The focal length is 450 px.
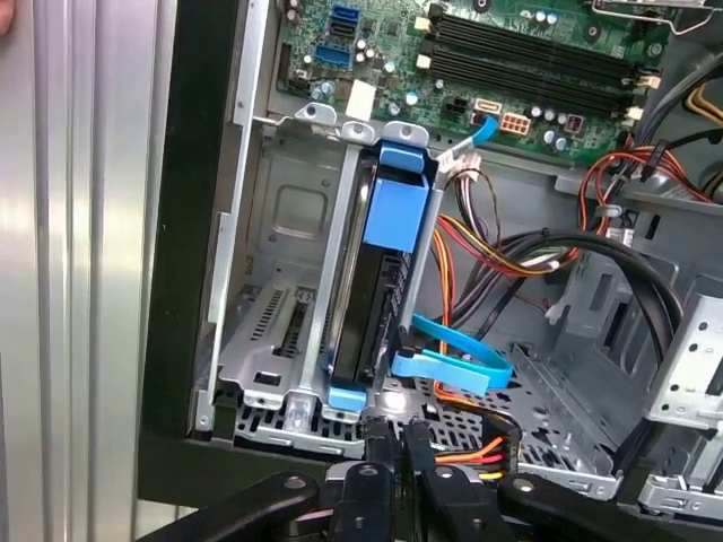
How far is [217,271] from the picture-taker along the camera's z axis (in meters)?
0.174

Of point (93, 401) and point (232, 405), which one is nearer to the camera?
point (232, 405)

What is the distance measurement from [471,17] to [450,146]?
0.082 m

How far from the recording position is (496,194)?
0.331 meters

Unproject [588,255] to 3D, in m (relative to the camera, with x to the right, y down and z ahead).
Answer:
(0.147, -0.014, 0.289)

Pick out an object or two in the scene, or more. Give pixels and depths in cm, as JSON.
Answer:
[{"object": "disk", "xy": [379, 283], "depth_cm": 19.1}]

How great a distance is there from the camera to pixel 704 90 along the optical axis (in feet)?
1.021

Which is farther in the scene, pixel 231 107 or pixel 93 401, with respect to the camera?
pixel 93 401

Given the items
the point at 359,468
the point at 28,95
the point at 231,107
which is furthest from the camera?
the point at 28,95

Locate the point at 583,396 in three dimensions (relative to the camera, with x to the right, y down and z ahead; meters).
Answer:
(0.154, 0.084, 0.308)

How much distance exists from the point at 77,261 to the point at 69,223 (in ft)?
0.099

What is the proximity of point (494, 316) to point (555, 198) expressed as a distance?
100 mm

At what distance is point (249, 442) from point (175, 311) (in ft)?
0.222

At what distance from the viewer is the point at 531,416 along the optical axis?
268 mm

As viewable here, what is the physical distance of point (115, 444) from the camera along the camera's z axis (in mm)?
393

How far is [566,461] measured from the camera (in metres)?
0.230

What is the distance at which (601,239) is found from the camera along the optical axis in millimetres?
265

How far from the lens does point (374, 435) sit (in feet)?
0.479
